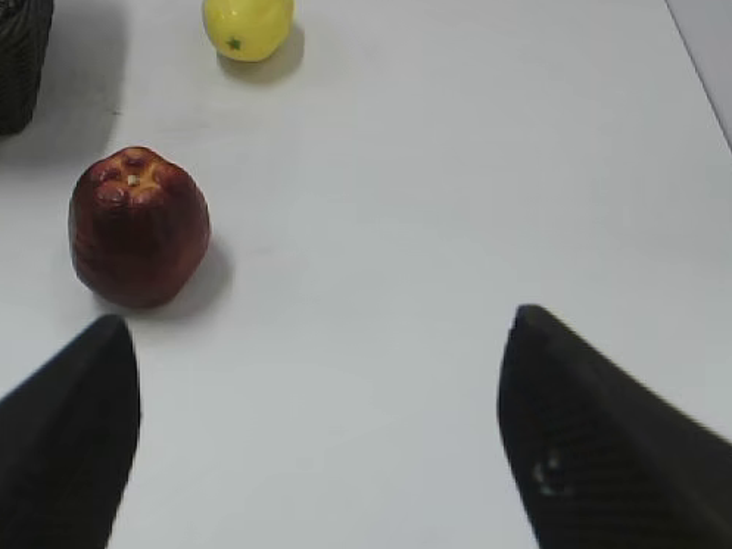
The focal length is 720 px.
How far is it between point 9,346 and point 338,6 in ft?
1.080

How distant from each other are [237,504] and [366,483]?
0.190 ft

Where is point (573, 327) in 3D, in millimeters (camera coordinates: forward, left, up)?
(393, -110, -28)

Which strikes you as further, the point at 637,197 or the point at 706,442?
the point at 637,197

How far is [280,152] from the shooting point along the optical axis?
1.452 feet

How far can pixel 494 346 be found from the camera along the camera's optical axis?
0.382m

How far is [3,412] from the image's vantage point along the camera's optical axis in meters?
0.087

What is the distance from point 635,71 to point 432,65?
5.64 inches

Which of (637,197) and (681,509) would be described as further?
(637,197)

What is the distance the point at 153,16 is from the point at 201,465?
32.9 centimetres

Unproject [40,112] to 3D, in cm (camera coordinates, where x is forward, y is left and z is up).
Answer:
(44.4, 20.6, 10.2)

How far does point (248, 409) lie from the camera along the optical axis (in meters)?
0.352

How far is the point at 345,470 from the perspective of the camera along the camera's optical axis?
34.0 cm

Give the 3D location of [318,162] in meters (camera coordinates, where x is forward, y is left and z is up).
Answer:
(0.441, 0.029, 0.069)

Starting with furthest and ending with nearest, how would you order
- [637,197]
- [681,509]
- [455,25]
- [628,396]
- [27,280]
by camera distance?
1. [455,25]
2. [637,197]
3. [27,280]
4. [628,396]
5. [681,509]

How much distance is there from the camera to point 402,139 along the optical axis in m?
0.457

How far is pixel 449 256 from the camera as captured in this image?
1.347 ft

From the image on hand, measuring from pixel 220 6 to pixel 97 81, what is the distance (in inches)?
3.87

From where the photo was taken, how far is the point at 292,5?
1.526 ft

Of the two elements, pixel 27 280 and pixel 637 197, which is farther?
pixel 637 197

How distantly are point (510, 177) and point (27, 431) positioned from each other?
15.50 inches

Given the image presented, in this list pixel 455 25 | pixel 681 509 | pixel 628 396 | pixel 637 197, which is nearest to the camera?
pixel 681 509

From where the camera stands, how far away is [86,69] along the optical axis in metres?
0.468
